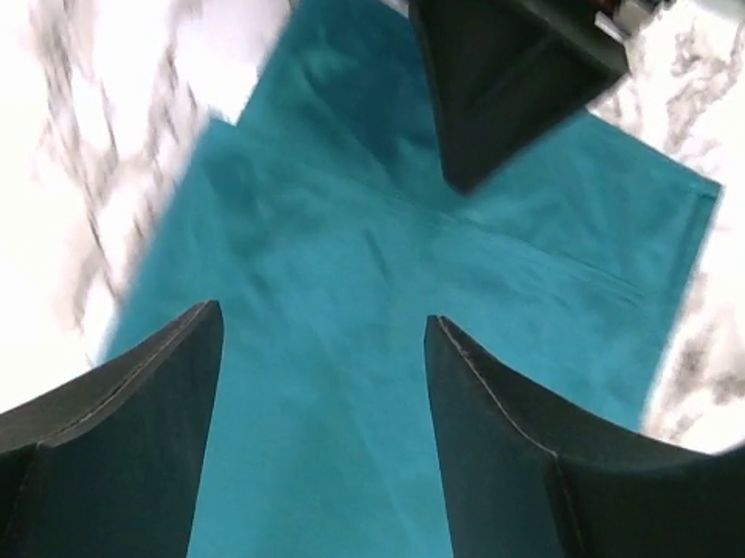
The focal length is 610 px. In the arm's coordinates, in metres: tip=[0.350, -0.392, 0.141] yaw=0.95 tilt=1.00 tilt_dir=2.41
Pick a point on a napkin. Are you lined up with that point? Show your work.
Napkin: pixel (371, 386)
Where the gripper would land, going straight down: (284, 327)
Gap right in the image ≈ 0.039 m
Gap up in the image ≈ -0.025 m
Image right, in the arm's axes = (cos(yaw), sin(yaw)) = (cos(0.95), sin(0.95)) = (0.582, 0.813)
Image up, in the arm's axes = (-sin(yaw), cos(yaw)) = (-0.813, 0.582)
Move = gap right × image right + gap up × image up = 0.039 × (0.582, 0.813) + (-0.025) × (-0.813, 0.582) = (0.043, 0.017) m
Goal = tip + move = (0.350, -0.392) + (0.043, 0.017) = (0.393, -0.375) m
Length of the move = √(0.043² + 0.017²) = 0.046 m
Lined up (within 0.02 m)? 0.046 ≥ 0.02, so no
